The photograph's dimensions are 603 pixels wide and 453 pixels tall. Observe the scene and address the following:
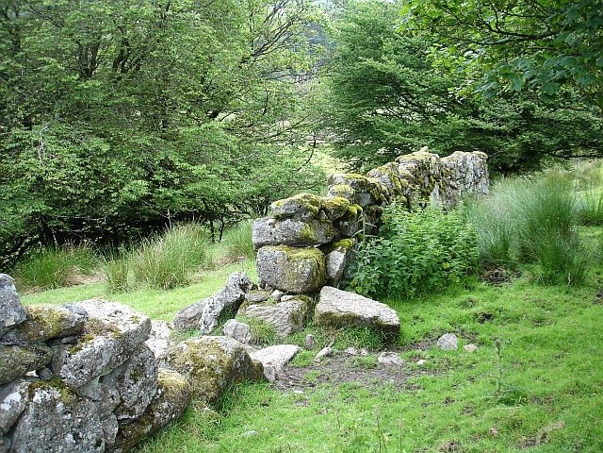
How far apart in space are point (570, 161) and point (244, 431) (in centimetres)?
1612

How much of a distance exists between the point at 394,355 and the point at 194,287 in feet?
14.4

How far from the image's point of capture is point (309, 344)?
5.32 m

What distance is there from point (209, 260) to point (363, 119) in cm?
839

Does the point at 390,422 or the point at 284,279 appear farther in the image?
the point at 284,279

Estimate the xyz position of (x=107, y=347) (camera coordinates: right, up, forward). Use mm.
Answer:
(-1177, -736, 3115)

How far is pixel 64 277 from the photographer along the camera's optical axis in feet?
33.9

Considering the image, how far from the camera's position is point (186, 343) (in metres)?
4.41

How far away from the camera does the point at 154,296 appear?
8070 mm

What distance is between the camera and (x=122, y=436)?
3.25 meters

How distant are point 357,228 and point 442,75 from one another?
8678 mm

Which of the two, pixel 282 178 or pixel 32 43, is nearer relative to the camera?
pixel 32 43

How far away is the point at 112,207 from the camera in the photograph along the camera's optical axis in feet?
39.1

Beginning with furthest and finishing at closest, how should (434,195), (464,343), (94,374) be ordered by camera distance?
1. (434,195)
2. (464,343)
3. (94,374)

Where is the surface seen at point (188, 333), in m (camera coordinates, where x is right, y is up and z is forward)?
(-1.31, -1.24, 5.96)

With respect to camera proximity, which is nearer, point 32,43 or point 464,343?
point 464,343

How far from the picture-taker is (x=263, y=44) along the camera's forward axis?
18.2 metres

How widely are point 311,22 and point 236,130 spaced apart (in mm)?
5005

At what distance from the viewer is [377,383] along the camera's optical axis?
4387mm

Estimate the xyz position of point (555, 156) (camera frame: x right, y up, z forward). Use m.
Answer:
(7.23, 2.00, 14.59)

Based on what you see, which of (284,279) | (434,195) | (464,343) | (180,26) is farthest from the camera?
(180,26)

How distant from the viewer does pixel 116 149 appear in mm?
11758

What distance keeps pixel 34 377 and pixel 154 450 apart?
3.07 feet
